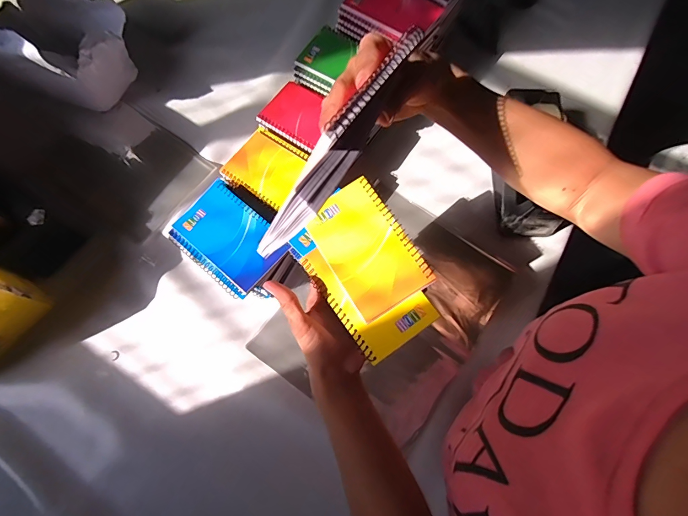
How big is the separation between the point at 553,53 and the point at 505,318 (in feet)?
1.63

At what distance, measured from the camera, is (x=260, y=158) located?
497 millimetres

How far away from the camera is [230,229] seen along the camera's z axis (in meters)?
0.45

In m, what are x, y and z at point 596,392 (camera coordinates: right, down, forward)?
(0.163, 0.087, 0.234)

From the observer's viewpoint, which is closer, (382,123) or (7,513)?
(382,123)

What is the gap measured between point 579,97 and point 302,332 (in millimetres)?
635

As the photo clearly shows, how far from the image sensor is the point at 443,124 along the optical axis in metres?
0.35

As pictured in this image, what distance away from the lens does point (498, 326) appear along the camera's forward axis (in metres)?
0.51

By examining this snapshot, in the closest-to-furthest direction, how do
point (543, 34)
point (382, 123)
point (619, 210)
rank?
point (382, 123), point (619, 210), point (543, 34)

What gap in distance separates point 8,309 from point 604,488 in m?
0.61

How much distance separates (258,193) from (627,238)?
39.9cm

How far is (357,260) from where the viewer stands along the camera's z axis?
1.190 feet

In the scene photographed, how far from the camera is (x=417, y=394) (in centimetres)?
50.0

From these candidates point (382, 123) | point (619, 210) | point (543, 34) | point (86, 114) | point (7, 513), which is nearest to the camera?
point (382, 123)

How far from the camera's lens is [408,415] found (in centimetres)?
49.4

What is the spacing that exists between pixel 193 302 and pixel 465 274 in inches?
15.55

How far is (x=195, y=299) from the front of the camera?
1.684ft

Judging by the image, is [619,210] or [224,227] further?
[224,227]

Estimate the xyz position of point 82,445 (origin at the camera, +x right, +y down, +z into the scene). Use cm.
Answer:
(-32.8, 23.5, 45.3)

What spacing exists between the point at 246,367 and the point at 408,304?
0.26 meters

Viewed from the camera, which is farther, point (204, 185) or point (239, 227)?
point (204, 185)

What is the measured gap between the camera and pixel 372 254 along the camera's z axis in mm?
362

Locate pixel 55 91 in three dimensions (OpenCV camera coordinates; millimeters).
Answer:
(-445, -257, 556)
